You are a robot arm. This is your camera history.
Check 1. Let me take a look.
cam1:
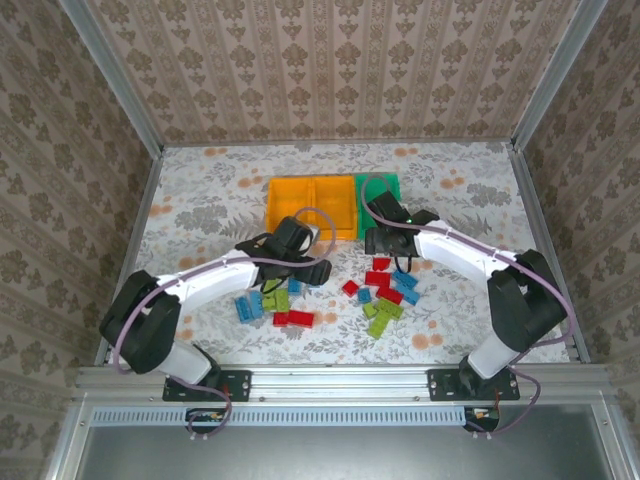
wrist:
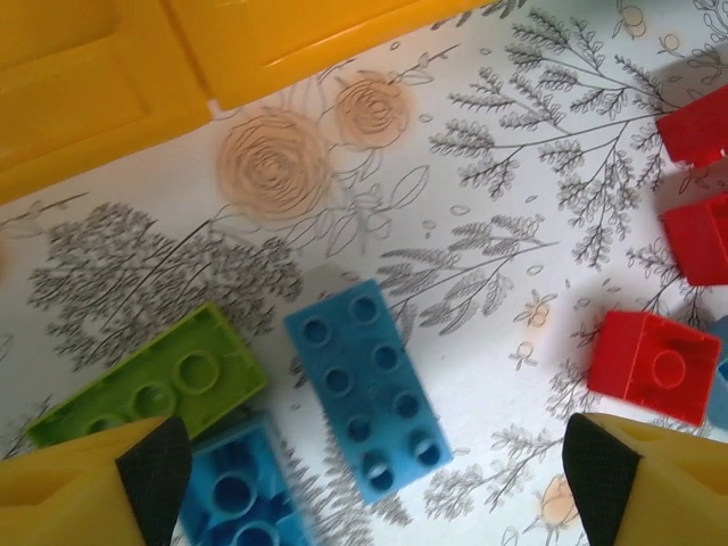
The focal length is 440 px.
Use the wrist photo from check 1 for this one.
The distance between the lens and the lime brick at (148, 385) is 133 mm.
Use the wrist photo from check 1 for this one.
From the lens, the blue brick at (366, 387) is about 136 mm away.
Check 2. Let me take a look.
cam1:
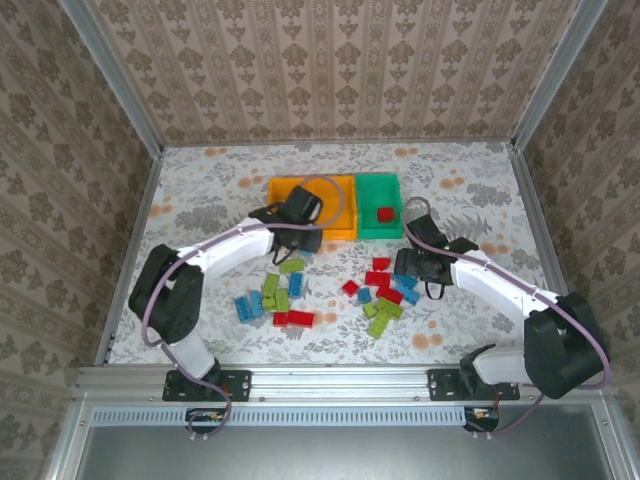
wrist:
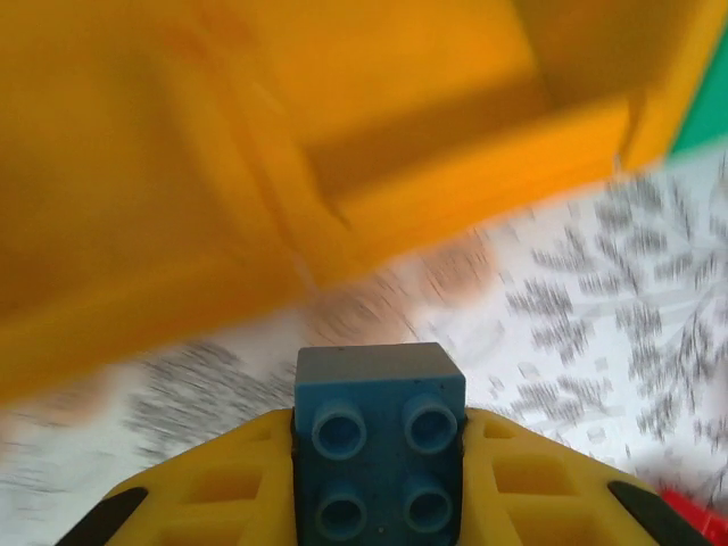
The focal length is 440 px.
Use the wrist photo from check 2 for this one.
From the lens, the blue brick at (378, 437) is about 81 mm away.
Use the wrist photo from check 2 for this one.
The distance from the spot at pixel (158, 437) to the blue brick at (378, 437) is 113 mm.
